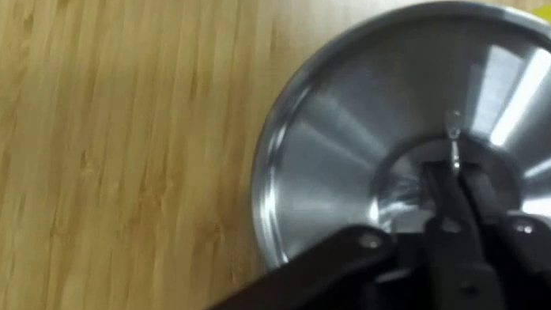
Say the depth of the round silvery metal lid @ column 393, row 89. Report lengths in millimeters.
170 mm

Along the viewing direction, how far away is point column 190, row 198? Report lengths in millimeters.
250 mm

What distance is point column 111, row 135 from the camera at? Report lengths in millimeters.
251 mm

What's the z-distance of point column 104, row 160 from the camera? Report lengths in millimeters.
250 mm

Which is nearest the camera out of point column 447, row 257 and point column 106, row 144?
Point column 447, row 257

From where this photo was taken, how far away is point column 32, row 66? Report lengths in millimeters.
252 mm

Depth to point column 173, row 125, please. Report lengths in millimeters.
253 mm

